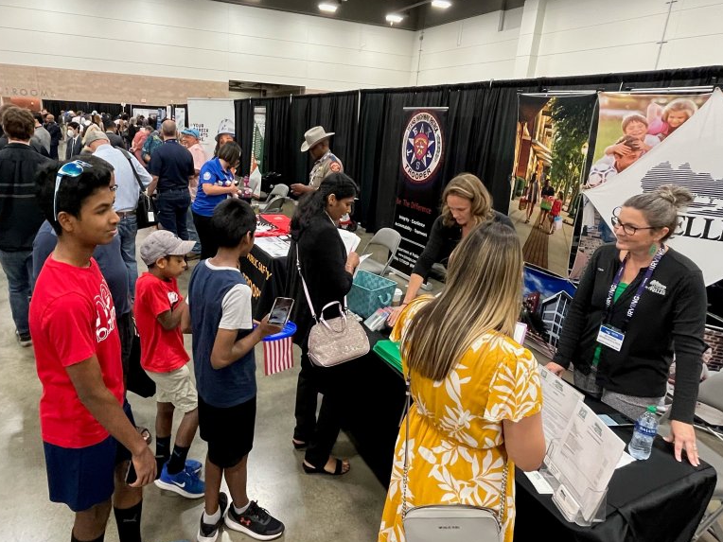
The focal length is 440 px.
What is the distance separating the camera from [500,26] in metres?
12.2

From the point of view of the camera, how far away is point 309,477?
98.3 inches

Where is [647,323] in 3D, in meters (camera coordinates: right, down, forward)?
(1.16, 0.21, 1.97)

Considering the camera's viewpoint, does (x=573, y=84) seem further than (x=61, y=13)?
No

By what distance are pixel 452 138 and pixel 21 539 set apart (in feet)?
17.2

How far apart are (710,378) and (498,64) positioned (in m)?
12.0

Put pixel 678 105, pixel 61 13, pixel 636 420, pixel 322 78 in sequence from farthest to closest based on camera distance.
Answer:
pixel 322 78
pixel 61 13
pixel 678 105
pixel 636 420

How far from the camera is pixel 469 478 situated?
4.30 ft

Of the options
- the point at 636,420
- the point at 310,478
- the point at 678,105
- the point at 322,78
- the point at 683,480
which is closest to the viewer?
the point at 683,480

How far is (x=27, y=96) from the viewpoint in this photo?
1062 cm

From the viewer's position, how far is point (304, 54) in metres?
14.0

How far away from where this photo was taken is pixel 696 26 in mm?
8523

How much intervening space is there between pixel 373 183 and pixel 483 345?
6331 millimetres

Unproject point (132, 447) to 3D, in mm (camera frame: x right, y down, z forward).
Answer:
(-677, 519, 1237)

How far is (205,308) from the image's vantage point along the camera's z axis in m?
1.60

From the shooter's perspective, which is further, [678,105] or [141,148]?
[141,148]

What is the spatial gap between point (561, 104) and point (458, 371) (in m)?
3.43

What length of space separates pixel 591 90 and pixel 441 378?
3.39 meters

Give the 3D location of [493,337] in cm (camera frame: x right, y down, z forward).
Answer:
(33, 17, 117)

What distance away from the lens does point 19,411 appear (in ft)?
8.81

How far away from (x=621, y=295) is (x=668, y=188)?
3.28ft

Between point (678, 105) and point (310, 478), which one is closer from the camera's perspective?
point (310, 478)

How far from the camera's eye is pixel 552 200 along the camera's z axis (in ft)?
13.3
